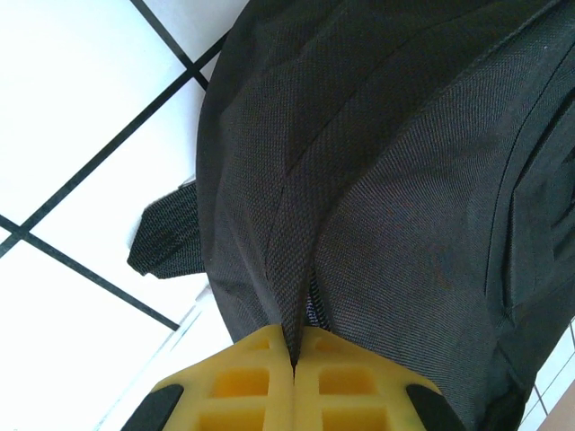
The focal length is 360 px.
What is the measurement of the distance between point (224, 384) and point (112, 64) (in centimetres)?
13.2

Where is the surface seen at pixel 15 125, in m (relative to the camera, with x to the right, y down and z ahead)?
(-0.102, -0.035, 0.133)

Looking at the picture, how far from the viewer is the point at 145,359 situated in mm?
192

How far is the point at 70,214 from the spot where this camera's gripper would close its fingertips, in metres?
0.116

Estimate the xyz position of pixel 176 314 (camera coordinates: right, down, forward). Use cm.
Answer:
(-6.0, 5.3, 19.3)

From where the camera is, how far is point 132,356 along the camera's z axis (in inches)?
7.40

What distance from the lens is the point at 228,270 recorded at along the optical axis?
0.132m

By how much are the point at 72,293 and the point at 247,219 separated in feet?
0.382

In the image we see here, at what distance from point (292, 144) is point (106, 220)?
112 millimetres

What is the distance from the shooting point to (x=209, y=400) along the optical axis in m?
0.061

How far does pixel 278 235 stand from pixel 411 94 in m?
0.047

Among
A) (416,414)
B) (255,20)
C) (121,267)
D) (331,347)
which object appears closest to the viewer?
(416,414)

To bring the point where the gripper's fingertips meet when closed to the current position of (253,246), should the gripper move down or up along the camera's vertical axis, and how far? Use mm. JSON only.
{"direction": "up", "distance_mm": 27}

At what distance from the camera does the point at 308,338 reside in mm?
83

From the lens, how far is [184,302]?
0.193 metres

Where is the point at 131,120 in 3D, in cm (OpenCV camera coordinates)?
(-6.6, -4.2, 15.2)

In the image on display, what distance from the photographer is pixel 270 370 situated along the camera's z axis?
0.229 ft

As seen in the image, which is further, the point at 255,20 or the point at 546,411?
the point at 546,411

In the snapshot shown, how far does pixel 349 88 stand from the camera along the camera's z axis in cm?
9.0

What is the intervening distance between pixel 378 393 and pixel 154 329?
15.6 centimetres

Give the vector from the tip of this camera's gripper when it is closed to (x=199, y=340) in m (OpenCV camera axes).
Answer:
(-0.052, 0.037, 0.112)

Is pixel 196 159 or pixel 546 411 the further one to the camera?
pixel 546 411

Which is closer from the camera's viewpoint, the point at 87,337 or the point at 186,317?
the point at 87,337

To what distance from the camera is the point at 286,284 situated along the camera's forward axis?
0.080 m

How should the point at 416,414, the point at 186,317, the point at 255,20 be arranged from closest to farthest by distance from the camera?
1. the point at 416,414
2. the point at 255,20
3. the point at 186,317

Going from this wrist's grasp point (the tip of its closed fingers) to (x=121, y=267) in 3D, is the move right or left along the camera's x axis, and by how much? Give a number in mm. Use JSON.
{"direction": "left", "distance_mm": 80}

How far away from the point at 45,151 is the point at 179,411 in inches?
5.05
